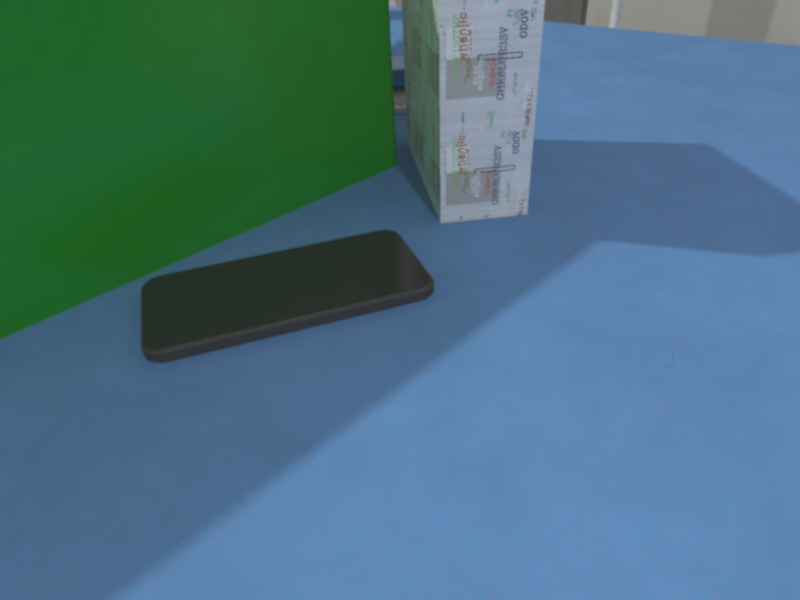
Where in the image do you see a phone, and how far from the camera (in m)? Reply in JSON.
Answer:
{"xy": [278, 294], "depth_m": 0.309}

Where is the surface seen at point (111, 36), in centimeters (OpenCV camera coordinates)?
(-13.7, -12.5, 28.6)

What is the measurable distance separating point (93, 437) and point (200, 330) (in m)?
0.066

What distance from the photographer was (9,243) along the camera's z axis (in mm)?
288

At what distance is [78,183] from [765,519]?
327 millimetres

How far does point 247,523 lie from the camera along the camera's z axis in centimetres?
20.8

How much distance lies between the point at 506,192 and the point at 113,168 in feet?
0.731

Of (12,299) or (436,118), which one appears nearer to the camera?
(12,299)

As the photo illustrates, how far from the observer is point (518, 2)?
1.027 feet

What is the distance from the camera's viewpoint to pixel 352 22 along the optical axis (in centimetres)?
38.3

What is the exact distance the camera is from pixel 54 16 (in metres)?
0.267

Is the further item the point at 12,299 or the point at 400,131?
the point at 400,131

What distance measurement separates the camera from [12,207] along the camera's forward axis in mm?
283

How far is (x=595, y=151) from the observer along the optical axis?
1.536 feet

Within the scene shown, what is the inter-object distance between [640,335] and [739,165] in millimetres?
232

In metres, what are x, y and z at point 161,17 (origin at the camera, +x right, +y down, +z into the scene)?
(-0.119, -0.140, 0.299)

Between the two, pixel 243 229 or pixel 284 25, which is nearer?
pixel 284 25

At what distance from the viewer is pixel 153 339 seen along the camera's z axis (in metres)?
0.282
